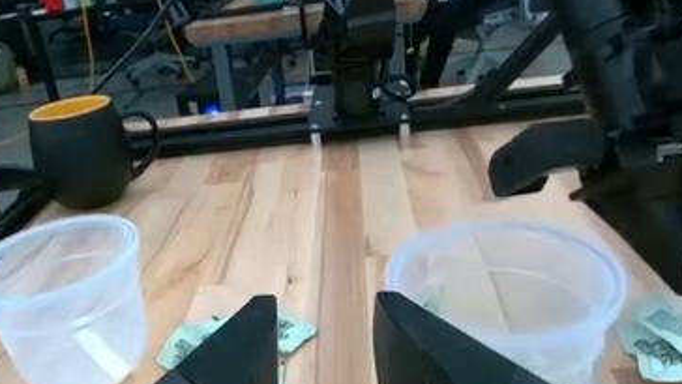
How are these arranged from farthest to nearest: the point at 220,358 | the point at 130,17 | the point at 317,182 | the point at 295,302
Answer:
the point at 130,17 > the point at 317,182 > the point at 295,302 > the point at 220,358

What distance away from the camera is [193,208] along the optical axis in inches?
24.05

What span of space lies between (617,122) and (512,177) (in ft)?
0.214

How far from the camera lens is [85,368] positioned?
34.6cm

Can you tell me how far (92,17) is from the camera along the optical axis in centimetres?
443.7

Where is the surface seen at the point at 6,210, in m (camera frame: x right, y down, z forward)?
(-0.361, 0.020, 0.618)

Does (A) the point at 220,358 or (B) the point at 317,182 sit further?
(B) the point at 317,182

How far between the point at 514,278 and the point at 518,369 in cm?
27.2

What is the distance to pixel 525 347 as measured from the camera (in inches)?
9.67

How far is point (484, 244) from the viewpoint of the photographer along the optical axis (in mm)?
335

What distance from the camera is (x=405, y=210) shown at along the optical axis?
22.19 inches

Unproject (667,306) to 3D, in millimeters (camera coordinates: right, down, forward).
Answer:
(192, 68, 376)

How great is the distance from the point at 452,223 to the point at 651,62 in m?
0.221

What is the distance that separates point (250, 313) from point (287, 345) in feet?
1.007

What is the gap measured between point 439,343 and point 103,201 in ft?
2.003

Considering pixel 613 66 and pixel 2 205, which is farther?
pixel 2 205

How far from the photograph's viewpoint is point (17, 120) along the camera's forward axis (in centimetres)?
447.2

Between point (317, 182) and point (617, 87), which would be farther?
point (317, 182)

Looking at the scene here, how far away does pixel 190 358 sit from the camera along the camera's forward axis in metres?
0.077

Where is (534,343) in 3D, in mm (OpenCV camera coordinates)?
(76, 60, 246)

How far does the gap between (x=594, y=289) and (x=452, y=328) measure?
0.742ft

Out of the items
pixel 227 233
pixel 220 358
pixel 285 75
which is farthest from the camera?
pixel 285 75

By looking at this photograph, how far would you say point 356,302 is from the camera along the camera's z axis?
432mm
